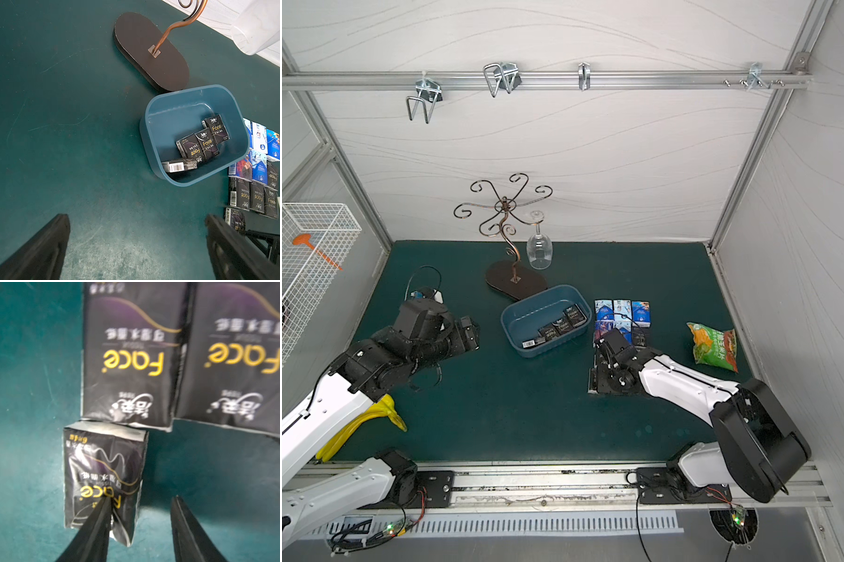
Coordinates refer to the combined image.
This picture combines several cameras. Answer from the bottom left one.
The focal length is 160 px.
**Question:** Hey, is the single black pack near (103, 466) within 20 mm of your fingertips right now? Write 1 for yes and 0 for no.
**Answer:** 0

